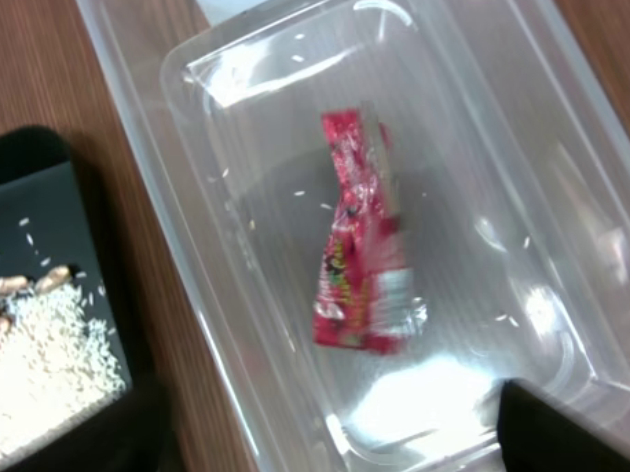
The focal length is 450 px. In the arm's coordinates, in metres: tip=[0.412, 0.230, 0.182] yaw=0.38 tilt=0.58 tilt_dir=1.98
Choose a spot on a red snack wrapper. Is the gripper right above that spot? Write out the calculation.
Red snack wrapper: at (363, 297)
Going straight down, the gripper lands at: (338, 340)
Gap right in the image ≈ 0.012 m
Gap up in the image ≈ 0.021 m
Image right, in the arm's axes = (cos(yaw), sin(yaw)) = (cos(0.38), sin(0.38)) = (0.929, 0.371)
Image up, in the arm's axes = (-sin(yaw), cos(yaw)) = (-0.371, 0.929)
Move = gap right × image right + gap up × image up = 0.012 × (0.929, 0.371) + 0.021 × (-0.371, 0.929) = (0.003, 0.024) m
Goal = tip + move = (0.412, 0.230) + (0.003, 0.024) = (0.415, 0.254) m
Distance to move = √(0.003² + 0.024²) = 0.024 m
Lined up (within 0.02 m)? 0.024 ≥ 0.02, so no
